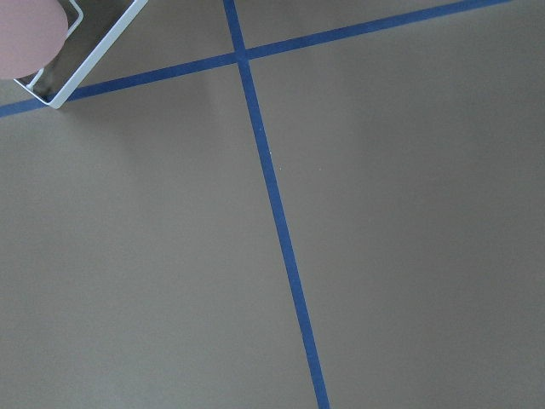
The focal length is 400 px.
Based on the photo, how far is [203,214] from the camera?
356 millimetres

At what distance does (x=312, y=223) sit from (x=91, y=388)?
247 millimetres

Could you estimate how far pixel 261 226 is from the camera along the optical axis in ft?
1.173

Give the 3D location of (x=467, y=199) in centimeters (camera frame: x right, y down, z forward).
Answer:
(17.8, -0.6, 36.2)

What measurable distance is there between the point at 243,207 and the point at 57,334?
0.201 m

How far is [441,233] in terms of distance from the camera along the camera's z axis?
0.361 m

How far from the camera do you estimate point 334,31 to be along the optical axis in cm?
36.1

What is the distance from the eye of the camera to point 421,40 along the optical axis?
1.190 ft

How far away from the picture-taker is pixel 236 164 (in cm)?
35.7

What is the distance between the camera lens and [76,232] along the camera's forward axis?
353 millimetres

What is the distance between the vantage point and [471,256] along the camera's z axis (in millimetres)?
362

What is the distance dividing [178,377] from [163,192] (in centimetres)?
16.6

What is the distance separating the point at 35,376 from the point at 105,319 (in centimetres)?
8.0

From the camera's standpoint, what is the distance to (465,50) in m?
0.363

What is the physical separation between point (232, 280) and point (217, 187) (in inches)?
3.36

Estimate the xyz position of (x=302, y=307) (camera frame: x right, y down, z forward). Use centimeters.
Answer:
(2.7, 9.1, 35.7)

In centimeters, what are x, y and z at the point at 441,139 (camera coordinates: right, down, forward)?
(15.4, -6.2, 36.2)

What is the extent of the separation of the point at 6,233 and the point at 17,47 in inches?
6.58
